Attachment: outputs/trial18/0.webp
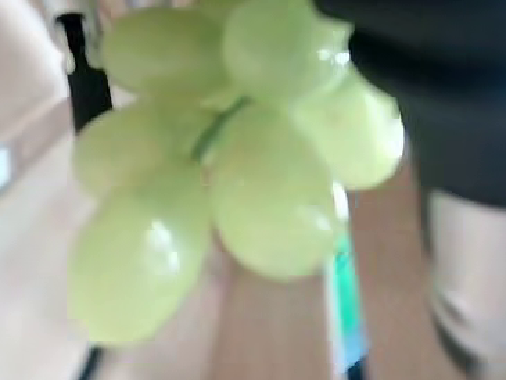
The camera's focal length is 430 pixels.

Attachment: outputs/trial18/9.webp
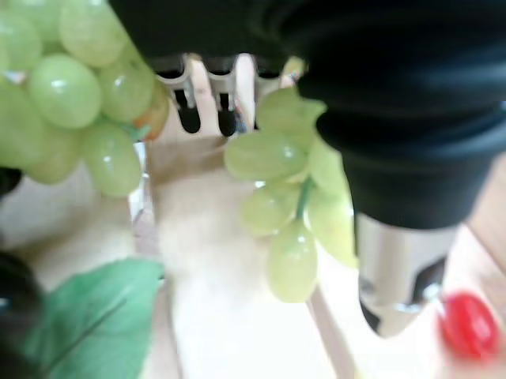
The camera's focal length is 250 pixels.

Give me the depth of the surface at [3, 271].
Approximately 10.8 centimetres
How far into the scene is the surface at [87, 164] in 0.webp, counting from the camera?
Approximately 10.0 centimetres
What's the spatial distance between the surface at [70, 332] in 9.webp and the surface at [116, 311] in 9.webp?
Approximately 1.9 centimetres
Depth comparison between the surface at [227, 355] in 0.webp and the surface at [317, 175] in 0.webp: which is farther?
The surface at [227, 355] in 0.webp
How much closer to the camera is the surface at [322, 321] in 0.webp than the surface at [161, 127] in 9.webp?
3.2 centimetres
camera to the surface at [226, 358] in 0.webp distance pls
Approximately 12.9 centimetres
